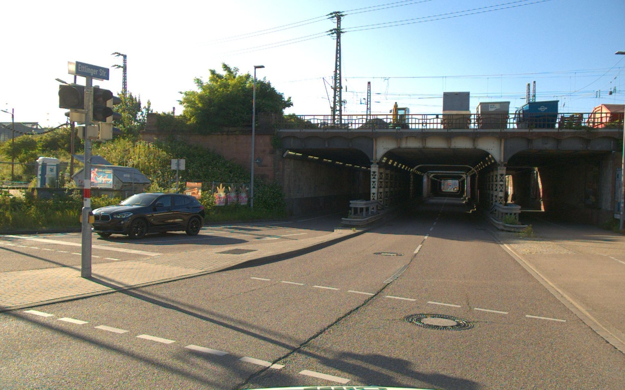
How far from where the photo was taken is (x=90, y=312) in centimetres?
668

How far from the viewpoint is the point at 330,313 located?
7024 millimetres

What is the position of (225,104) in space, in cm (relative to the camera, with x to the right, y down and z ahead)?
(-628, -570, 3589)

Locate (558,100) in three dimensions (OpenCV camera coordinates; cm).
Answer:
(1471, -534, 3217)

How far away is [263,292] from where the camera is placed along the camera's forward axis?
8315 mm

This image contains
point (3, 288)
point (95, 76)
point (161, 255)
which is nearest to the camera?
point (3, 288)

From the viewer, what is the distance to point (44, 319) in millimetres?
6208

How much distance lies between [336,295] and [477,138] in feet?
85.6

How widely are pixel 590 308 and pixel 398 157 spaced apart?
1427 inches

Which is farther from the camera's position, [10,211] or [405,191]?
[405,191]

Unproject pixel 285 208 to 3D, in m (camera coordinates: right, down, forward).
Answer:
(-2.10, 1.02, 34.42)

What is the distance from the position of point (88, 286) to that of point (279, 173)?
26869mm

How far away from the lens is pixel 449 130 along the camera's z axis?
107ft

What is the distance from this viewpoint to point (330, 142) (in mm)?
34829

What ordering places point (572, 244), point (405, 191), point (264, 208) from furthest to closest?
1. point (405, 191)
2. point (264, 208)
3. point (572, 244)

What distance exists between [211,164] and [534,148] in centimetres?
2030

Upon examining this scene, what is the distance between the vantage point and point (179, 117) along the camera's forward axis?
37040 millimetres

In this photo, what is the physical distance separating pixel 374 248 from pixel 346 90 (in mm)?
55556

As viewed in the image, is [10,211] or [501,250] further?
[10,211]

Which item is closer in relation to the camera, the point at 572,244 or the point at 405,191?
the point at 572,244

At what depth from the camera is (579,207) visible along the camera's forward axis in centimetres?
3797

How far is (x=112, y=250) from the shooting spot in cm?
1397

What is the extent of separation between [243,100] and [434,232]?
17493mm
